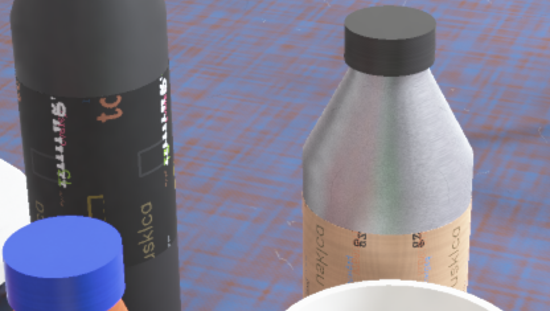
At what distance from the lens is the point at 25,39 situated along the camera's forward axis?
0.508 m

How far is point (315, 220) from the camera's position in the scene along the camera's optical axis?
1.555ft

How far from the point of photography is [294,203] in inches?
26.45

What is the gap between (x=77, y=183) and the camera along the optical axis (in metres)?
0.526

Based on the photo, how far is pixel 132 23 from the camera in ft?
1.656

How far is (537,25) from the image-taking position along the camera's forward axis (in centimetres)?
86.8

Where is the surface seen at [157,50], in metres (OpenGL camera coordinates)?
(-0.044, 0.039, -0.520)

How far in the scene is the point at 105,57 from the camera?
503 millimetres

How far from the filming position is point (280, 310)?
0.590 meters

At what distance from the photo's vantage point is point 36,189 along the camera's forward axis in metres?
0.539
